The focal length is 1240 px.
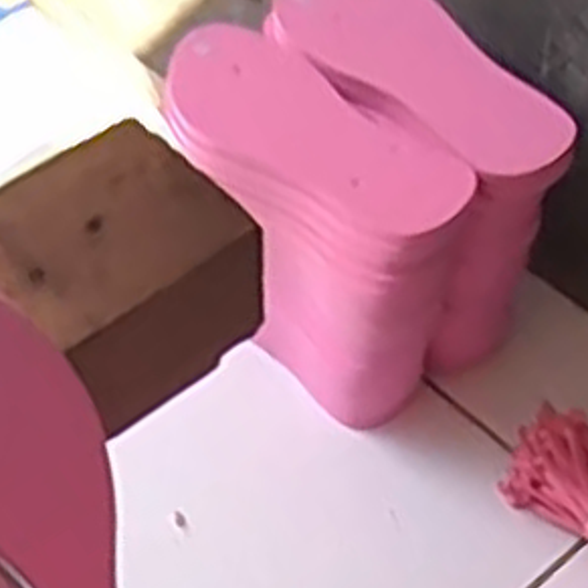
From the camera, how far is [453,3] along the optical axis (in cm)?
91.7

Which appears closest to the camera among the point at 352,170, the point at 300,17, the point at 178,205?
the point at 178,205

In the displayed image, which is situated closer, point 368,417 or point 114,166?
point 114,166

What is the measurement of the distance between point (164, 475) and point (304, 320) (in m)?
0.154

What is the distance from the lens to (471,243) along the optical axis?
80.6 cm

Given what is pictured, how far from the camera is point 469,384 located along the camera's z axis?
947mm

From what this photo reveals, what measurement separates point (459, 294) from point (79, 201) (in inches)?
22.50

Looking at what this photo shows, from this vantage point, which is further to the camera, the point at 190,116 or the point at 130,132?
the point at 190,116

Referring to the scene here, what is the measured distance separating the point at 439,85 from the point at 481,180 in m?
0.083

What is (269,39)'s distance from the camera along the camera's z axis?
0.876 meters

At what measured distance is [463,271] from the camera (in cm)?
83.7

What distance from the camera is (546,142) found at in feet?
2.557

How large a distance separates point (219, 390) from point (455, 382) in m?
0.182

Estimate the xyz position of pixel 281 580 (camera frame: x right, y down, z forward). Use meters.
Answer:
(-0.009, 0.210, 0.893)

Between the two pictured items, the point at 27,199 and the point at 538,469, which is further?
the point at 538,469

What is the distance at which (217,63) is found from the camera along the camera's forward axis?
2.779 ft

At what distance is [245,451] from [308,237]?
192 millimetres

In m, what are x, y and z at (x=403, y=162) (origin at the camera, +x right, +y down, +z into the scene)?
(0.067, -0.080, 0.776)

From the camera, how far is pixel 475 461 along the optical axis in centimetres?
90.3

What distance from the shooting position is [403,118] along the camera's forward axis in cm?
80.6

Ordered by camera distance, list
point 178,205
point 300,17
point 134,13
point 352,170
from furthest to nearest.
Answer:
point 134,13, point 300,17, point 352,170, point 178,205

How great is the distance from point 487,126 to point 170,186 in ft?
1.664

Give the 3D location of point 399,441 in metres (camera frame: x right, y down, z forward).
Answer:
(0.079, 0.111, 0.924)
